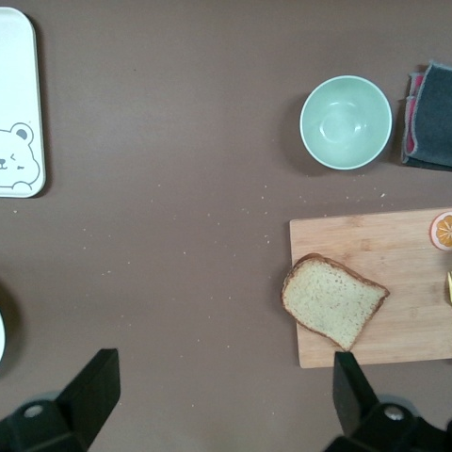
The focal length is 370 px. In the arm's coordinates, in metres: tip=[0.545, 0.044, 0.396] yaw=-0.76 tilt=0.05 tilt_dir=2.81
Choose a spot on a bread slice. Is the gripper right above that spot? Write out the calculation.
Bread slice: at (328, 297)
Where the gripper would land: (257, 230)
Gap right in the picture ≈ 0.105 m
Gap up in the picture ≈ -0.097 m
Picture right, in the arm's axes = (cos(yaw), sin(yaw)) = (cos(-0.76), sin(-0.76)) = (0.725, -0.689)
Picture up, in the arm's axes = (-sin(yaw), cos(yaw)) = (0.689, 0.725)
Move = gap right · picture right + gap up · picture up = 0.105 · (0.725, -0.689) + (-0.097) · (0.689, 0.725) = (0.009, -0.143) m
Goal = tip + move = (0.545, 0.044) + (0.009, -0.143) = (0.554, -0.099) m
Length of the move = √(0.009² + (-0.143)²) = 0.143 m
Lined up (within 0.02 m)? 0.143 ≥ 0.02, so no
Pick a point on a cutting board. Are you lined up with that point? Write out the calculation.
Cutting board: at (386, 247)
Where the gripper would land: (257, 230)
Gap right in the picture ≈ 0.192 m
Gap up in the picture ≈ -0.025 m
Picture right, in the arm's axes = (cos(yaw), sin(yaw)) = (cos(-0.76), sin(-0.76)) = (0.725, -0.689)
Picture up, in the arm's axes = (-sin(yaw), cos(yaw)) = (0.689, 0.725)
Move = gap right · picture right + gap up · picture up = 0.192 · (0.725, -0.689) + (-0.025) · (0.689, 0.725) = (0.122, -0.150) m
Goal = tip + move = (0.545, 0.044) + (0.122, -0.150) = (0.667, -0.106) m
Length of the move = √(0.122² + (-0.150)²) = 0.193 m
Lined up (within 0.02 m)? 0.193 ≥ 0.02, so no
